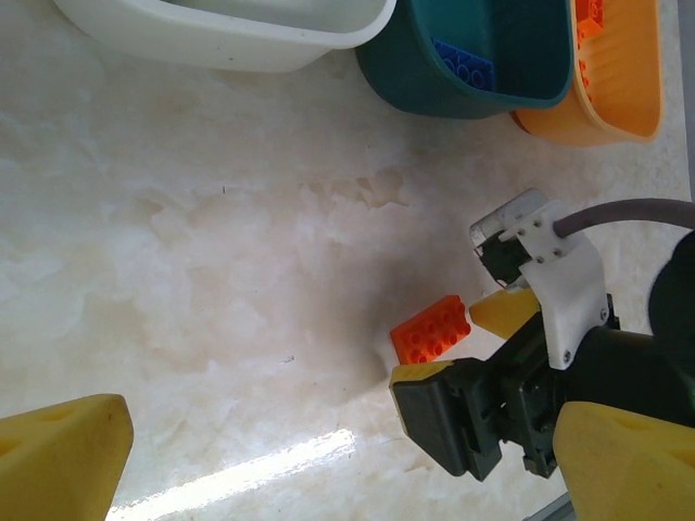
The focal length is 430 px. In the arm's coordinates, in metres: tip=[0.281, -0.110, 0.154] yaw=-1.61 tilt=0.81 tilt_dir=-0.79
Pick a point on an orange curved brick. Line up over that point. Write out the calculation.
Orange curved brick: pixel (420, 339)
Spot straight below the gripper: (174, 357)
Gap right in the image ≈ 0.153 m
Gap up in the image ≈ 0.004 m
Image right, in the arm's axes = (cos(yaw), sin(yaw)) = (cos(-1.61), sin(-1.61)) = (-0.039, -0.999)
Image up, in the arm's axes = (-sin(yaw), cos(yaw)) = (0.999, -0.039)
Move = gap right × image right + gap up × image up = 0.153 × (-0.039, -0.999) + 0.004 × (0.999, -0.039) = (-0.002, -0.153) m
Goal = tip + move = (0.281, -0.110) + (-0.002, -0.153) = (0.279, -0.263) m
Distance to move = √((-0.002)² + (-0.153)²) = 0.153 m
Lined up already (within 0.02 m)? 0.153 ≥ 0.02, so no
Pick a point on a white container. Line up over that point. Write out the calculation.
White container: pixel (237, 35)
Spot straight below the gripper: (174, 357)
Gap right in the image ≈ -0.003 m
Gap up in the image ≈ 0.126 m
Image right, in the arm's axes = (cos(yaw), sin(yaw)) = (cos(-1.61), sin(-1.61)) = (-0.039, -0.999)
Image up, in the arm's axes = (-sin(yaw), cos(yaw)) = (0.999, -0.039)
Move = gap right × image right + gap up × image up = -0.003 × (-0.039, -0.999) + 0.126 × (0.999, -0.039) = (0.126, -0.002) m
Goal = tip + move = (0.281, -0.110) + (0.126, -0.002) = (0.407, -0.112) m
Distance to move = √(0.126² + (-0.002)²) = 0.126 m
Lined up already (within 0.02 m)? 0.126 ≥ 0.02, so no
